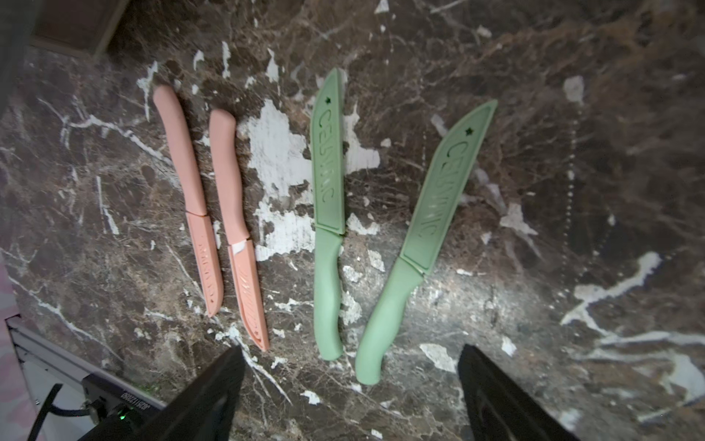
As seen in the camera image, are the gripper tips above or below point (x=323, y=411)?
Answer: above
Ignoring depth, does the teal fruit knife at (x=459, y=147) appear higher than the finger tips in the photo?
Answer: yes
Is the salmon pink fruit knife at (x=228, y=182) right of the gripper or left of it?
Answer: left
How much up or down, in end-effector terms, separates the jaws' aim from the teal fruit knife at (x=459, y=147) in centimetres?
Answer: 6.4 centimeters up
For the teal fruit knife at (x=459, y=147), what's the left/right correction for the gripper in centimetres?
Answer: 5.3 centimeters right
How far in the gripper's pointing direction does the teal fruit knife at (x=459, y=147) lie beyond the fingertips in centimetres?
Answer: 6.2 centimeters
